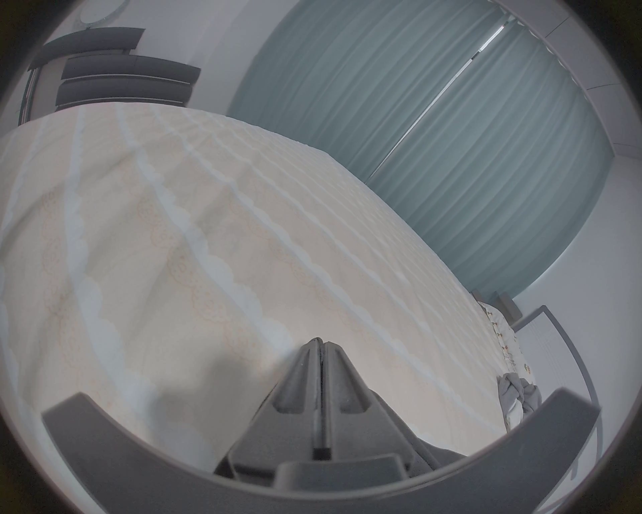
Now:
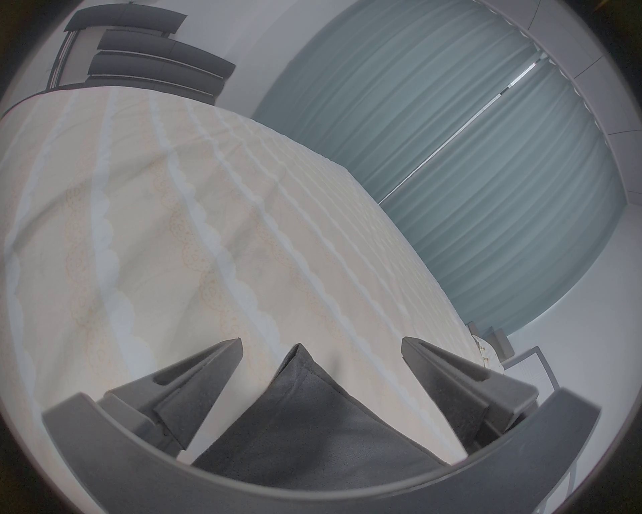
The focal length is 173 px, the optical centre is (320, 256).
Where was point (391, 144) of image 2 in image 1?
[369, 122]
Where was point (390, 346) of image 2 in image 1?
[394, 314]
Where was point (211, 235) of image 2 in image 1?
[181, 215]
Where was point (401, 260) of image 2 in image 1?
[394, 232]
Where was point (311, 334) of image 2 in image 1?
[299, 305]
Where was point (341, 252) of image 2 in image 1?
[327, 224]
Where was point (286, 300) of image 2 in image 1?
[267, 271]
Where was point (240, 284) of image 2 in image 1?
[213, 258]
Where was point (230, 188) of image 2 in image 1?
[200, 173]
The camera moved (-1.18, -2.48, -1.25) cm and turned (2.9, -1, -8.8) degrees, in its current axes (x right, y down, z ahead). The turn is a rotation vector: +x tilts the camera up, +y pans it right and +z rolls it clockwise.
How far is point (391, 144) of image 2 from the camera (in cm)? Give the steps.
Same point in image 1: (369, 122)
Lens distortion: too large to triangulate
Depth by eye ≈ 108.7 cm
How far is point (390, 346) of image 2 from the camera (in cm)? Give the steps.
Same point in image 1: (394, 314)
Lens distortion: too large to triangulate
Depth by eye ≈ 19.8 cm
